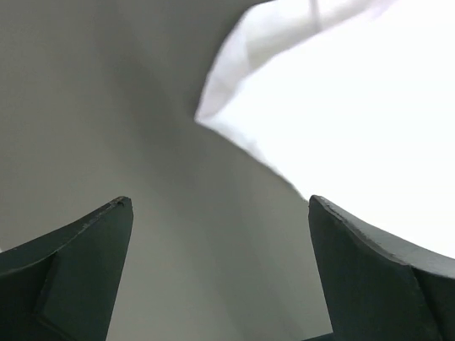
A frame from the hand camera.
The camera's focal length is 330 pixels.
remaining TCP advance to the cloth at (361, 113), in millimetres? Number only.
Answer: 109
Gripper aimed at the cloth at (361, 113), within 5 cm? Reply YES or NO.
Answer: NO
